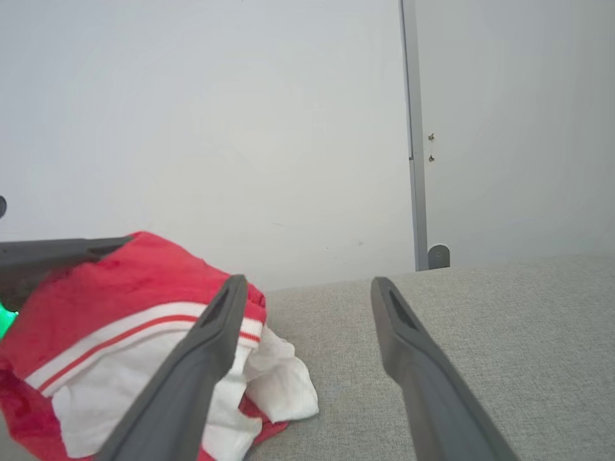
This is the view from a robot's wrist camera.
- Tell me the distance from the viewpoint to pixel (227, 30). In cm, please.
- It's about 52.0 centimeters away.
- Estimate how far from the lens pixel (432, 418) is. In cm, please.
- The camera is 6.3 centimeters from pixel (432, 418).
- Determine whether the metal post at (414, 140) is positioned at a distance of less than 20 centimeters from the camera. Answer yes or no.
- no
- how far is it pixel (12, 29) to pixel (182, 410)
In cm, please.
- approx 78.4 centimeters
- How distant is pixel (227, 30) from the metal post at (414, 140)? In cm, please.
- That's roughly 36.9 centimeters.
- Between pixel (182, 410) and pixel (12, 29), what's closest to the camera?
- Pixel (182, 410) is the nearer one.
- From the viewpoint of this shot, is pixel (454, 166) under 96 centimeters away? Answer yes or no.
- yes
